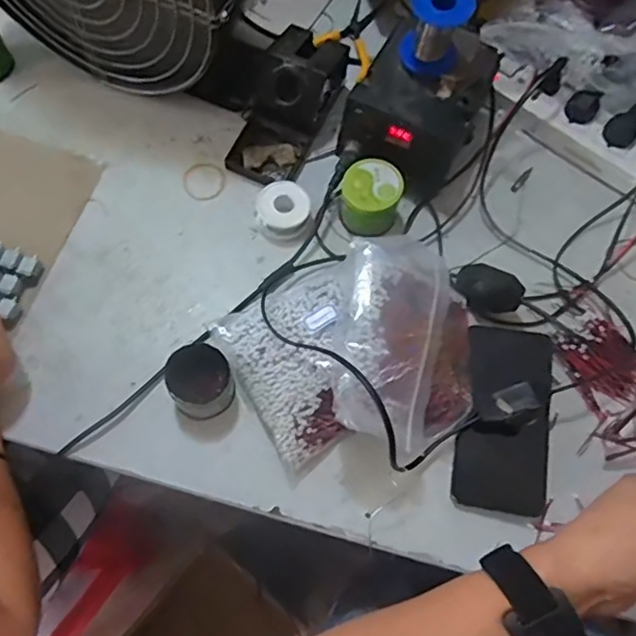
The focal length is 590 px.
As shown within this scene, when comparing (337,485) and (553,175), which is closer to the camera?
(337,485)

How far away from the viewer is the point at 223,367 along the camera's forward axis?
499mm

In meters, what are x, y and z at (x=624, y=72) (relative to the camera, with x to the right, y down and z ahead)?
(0.306, -0.246, 0.624)

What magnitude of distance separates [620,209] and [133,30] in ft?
1.676

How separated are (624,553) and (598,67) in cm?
50.2

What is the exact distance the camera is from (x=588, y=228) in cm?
62.6

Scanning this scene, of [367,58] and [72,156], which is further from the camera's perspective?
[367,58]

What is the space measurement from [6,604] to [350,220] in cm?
45.9

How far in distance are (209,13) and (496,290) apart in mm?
347

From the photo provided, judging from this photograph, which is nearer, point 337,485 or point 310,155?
point 337,485

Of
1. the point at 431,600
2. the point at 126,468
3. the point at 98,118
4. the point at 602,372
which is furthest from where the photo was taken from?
the point at 98,118

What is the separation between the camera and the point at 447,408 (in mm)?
514

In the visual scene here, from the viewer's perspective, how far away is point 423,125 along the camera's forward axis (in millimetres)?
545

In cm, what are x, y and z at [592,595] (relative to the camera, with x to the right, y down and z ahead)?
(14.9, 15.1, 32.1)

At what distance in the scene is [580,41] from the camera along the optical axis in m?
0.622

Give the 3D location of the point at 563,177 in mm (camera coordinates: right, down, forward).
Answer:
(263, -150, 657)

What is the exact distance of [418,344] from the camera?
19.12 inches

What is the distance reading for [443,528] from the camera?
0.505 metres

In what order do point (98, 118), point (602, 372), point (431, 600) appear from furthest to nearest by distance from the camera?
point (98, 118) > point (602, 372) > point (431, 600)

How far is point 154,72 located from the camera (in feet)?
1.983

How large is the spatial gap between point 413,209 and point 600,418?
0.887 feet

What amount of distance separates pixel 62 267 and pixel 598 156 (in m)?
0.561

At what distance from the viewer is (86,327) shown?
551mm
